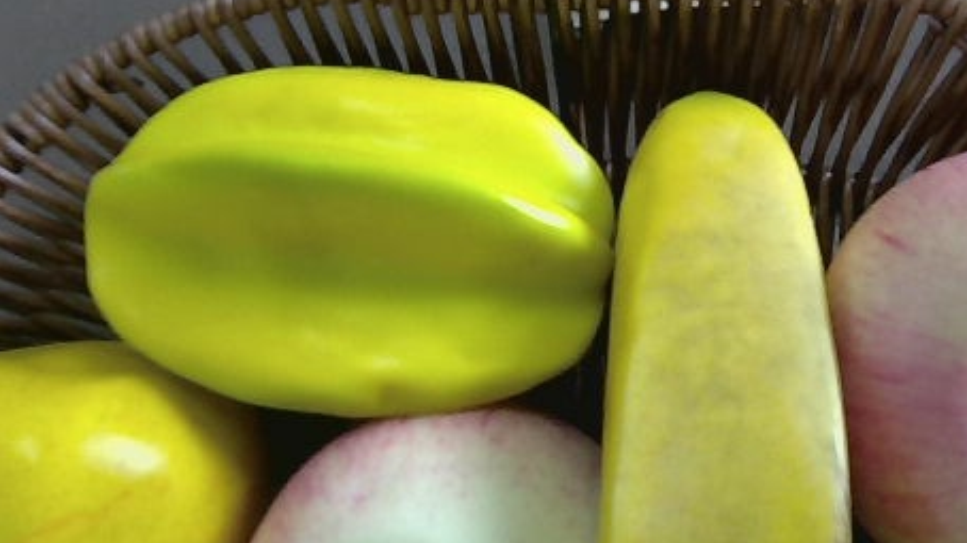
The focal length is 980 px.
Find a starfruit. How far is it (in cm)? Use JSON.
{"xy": [339, 241], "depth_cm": 17.3}
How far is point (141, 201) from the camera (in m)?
0.182
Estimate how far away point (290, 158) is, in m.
0.174
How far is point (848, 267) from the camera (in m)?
0.170
